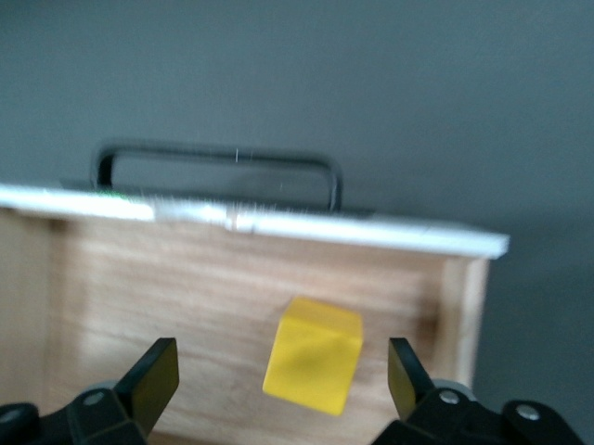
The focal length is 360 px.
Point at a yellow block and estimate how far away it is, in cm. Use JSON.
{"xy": [314, 357], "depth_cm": 20.2}
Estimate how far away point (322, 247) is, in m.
0.247
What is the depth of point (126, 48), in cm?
36.3
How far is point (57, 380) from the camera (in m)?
0.284
